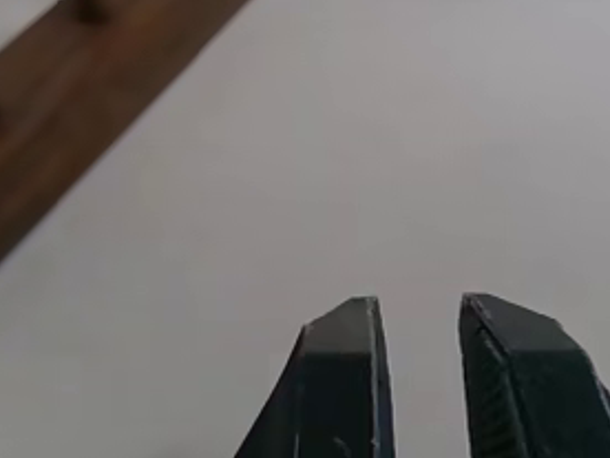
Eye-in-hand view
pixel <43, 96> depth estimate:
180 millimeters
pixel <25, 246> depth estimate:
179 millimeters
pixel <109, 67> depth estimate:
187 millimeters
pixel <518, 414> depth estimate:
71 millimeters
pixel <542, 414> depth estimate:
71 millimeters
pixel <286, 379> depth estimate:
78 millimeters
